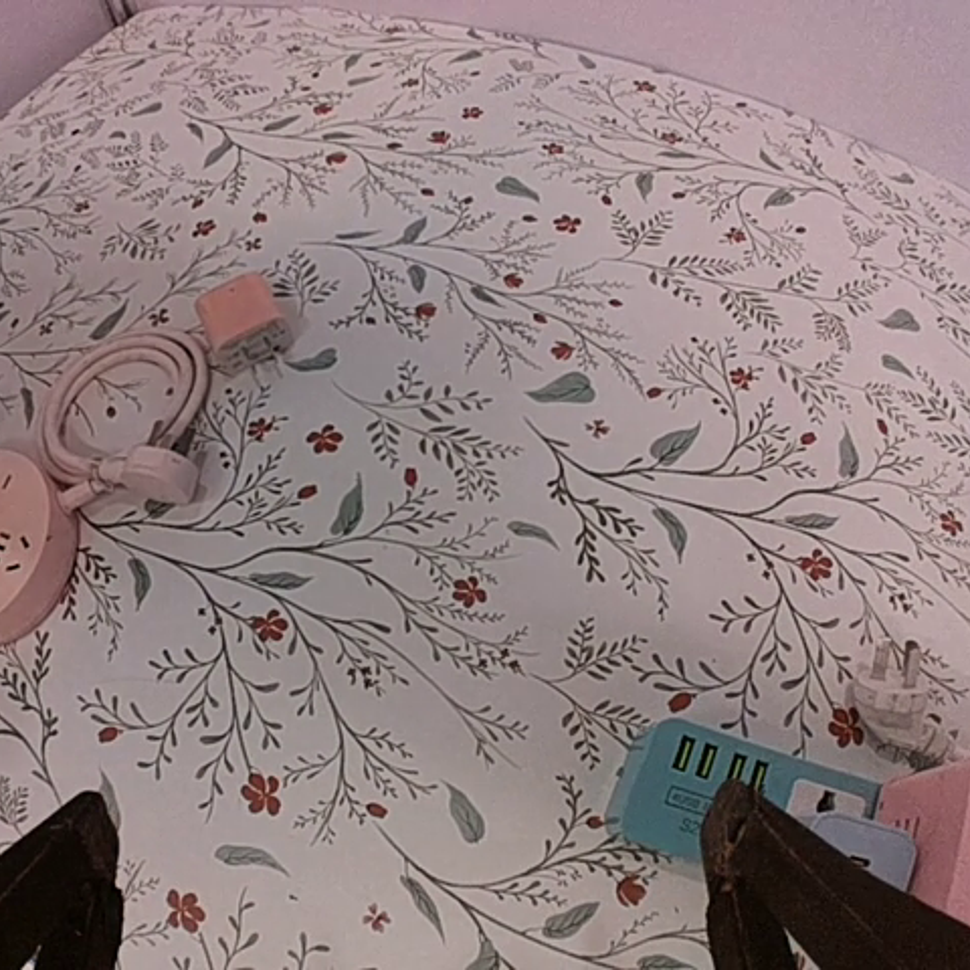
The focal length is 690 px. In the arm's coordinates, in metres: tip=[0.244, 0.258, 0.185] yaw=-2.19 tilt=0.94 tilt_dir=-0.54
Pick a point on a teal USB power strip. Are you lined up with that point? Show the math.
Teal USB power strip: at (677, 766)
Spot straight below the gripper: (461, 831)
Error right in the image ~ 0.081 m
Error up in the image ~ 0.016 m
Image right, in the arm's axes = (cos(yaw), sin(yaw)) = (cos(-2.19), sin(-2.19)) = (-0.580, -0.814)
Image up, in the arm's axes = (-sin(yaw), cos(yaw)) = (0.814, -0.580)
Move = error right * image right + error up * image up = 0.081 * (-0.580, -0.814) + 0.016 * (0.814, -0.580) = (-0.034, -0.075) m
Goal = tip + move = (0.244, 0.258) + (-0.034, -0.075) = (0.210, 0.183) m
Distance to move = sqrt((-0.034)**2 + (-0.075)**2) = 0.082 m
Lined up (within 0.02 m)? 0.082 >= 0.02, so no
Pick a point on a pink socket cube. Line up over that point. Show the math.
Pink socket cube: at (243, 322)
Spot straight below the gripper: (461, 831)
Error right in the image ~ -0.096 m
Error up in the image ~ 0.242 m
Image right, in the arm's axes = (cos(yaw), sin(yaw)) = (cos(-2.19), sin(-2.19)) = (-0.580, -0.814)
Image up, in the arm's axes = (-sin(yaw), cos(yaw)) = (0.814, -0.580)
Move = error right * image right + error up * image up = -0.096 * (-0.580, -0.814) + 0.242 * (0.814, -0.580) = (0.253, -0.062) m
Goal = tip + move = (0.244, 0.258) + (0.253, -0.062) = (0.497, 0.196) m
Distance to move = sqrt(0.253**2 + (-0.062)**2) = 0.260 m
Lined up to begin with (within 0.02 m)? 0.260 >= 0.02, so no
